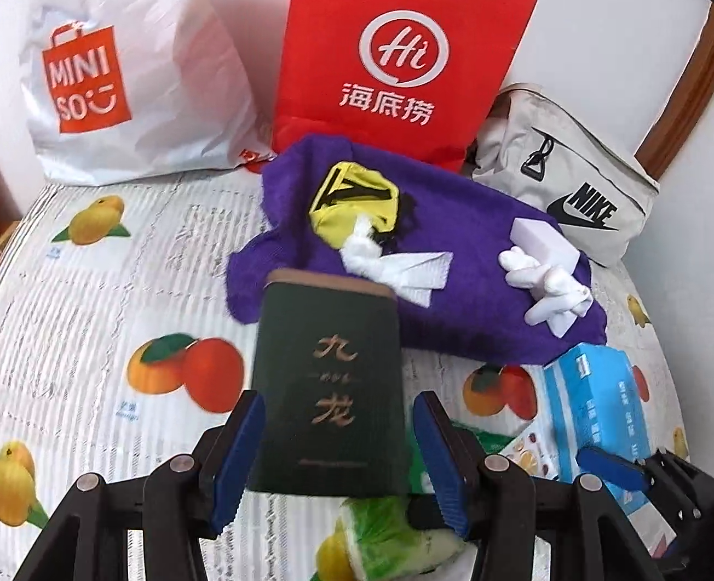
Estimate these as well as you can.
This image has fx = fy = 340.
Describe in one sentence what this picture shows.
A robot's black and blue gripper fingers reach over a fruit-print tablecloth holding a dark green box with Chinese characters, a purple towel with small items on it, and several bags at the back.
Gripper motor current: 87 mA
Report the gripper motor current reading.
87 mA
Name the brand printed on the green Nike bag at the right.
Nike, but the bag is off-white, not green.
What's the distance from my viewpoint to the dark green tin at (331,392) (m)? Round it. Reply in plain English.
The depth is 0.15 meters.
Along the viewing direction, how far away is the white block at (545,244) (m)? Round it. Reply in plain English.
Estimated at 0.32 meters.
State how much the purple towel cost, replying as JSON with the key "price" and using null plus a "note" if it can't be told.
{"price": null, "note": "The towel's price can't be told from the photo."}
